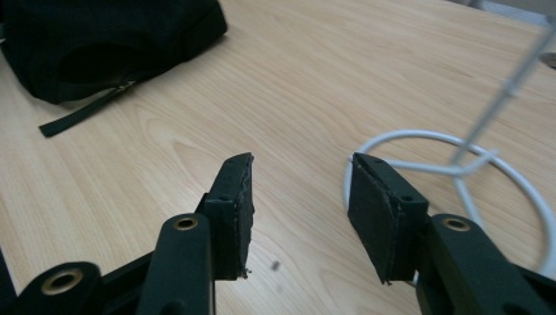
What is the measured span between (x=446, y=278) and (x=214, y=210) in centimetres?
5.3

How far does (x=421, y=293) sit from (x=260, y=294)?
0.369 ft

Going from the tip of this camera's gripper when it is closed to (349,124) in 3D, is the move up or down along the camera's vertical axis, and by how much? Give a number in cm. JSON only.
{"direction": "up", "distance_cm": 3.6}

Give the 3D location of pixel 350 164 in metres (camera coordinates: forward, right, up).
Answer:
(0.219, 0.056, -0.006)

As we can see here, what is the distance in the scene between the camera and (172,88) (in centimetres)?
29.0

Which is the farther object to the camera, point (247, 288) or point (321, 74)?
point (321, 74)

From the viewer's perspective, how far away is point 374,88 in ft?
0.947

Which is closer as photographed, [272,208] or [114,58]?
[272,208]

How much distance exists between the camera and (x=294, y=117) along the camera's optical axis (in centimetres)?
26.0

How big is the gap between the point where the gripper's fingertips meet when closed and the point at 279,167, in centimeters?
10.9

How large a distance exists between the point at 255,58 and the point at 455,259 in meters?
0.311

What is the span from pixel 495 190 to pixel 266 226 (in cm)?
16.7

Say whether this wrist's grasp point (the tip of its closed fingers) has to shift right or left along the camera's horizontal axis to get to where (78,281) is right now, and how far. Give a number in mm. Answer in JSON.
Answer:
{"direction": "left", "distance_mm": 47}

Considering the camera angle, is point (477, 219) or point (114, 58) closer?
point (477, 219)

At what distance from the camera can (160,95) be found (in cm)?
28.3

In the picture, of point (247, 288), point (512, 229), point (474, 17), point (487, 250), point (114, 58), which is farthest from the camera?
point (474, 17)

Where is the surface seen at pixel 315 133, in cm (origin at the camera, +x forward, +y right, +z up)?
(24.6, 3.3, 2.1)

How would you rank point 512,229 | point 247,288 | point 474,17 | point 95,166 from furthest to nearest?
point 474,17, point 95,166, point 512,229, point 247,288

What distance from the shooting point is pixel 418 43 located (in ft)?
1.152

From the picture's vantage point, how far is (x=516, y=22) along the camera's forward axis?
1.275 feet

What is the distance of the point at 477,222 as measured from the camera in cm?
18.6

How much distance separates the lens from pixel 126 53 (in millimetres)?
283

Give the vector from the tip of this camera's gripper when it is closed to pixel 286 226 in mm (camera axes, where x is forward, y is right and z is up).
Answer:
(76, -3, -39)

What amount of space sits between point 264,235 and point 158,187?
3.48 inches

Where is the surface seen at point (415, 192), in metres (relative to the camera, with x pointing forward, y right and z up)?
(0.074, 0.036, -0.009)

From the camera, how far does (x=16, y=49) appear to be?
253 millimetres

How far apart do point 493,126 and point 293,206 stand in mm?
198
